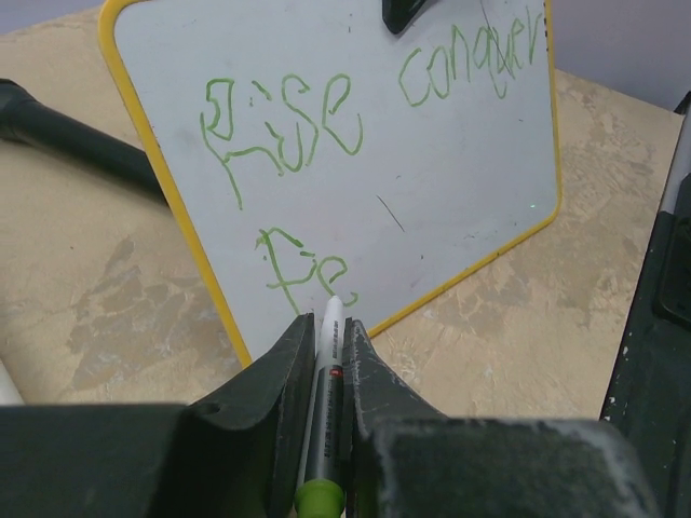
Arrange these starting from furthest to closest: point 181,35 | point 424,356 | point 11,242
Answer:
point 11,242 → point 424,356 → point 181,35

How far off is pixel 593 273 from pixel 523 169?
3.97 inches

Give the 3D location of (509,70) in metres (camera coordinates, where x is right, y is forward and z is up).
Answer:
(0.111, 0.297, 0.137)

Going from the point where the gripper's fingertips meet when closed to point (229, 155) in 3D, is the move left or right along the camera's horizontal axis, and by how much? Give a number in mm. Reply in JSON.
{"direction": "left", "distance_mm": 51}

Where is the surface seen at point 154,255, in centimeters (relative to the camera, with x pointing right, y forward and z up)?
(-14.4, 30.5, 0.5)

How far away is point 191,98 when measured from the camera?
0.618 ft

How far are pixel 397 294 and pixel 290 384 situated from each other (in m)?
0.197

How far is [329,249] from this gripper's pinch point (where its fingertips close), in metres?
0.101

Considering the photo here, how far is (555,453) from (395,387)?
0.187 ft

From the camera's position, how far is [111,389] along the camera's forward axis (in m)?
0.242

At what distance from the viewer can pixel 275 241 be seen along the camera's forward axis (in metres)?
0.224

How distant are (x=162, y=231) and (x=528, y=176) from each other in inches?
11.31

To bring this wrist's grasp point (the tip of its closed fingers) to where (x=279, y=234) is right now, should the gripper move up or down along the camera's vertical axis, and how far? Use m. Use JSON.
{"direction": "up", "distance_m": 0.039}

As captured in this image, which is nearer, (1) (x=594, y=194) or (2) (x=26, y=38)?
(1) (x=594, y=194)

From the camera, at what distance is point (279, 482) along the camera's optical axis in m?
0.073

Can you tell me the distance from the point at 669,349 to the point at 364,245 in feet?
0.750

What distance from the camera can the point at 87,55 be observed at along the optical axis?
468 millimetres

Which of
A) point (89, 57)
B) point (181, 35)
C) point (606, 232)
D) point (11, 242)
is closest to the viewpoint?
point (181, 35)

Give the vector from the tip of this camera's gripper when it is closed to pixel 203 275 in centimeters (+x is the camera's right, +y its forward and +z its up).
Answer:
(-6.6, 6.0, 1.8)

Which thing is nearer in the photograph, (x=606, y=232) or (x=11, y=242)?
(x=11, y=242)

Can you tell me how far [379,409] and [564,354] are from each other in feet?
0.833

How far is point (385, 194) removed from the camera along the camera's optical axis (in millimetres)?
258

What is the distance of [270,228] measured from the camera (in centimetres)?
22.1

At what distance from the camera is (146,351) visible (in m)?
0.259

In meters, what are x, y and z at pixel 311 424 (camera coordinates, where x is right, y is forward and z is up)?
(-0.010, 0.101, -0.039)

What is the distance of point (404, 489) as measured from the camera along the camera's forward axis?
3.1cm

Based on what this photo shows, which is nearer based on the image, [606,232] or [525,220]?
[525,220]
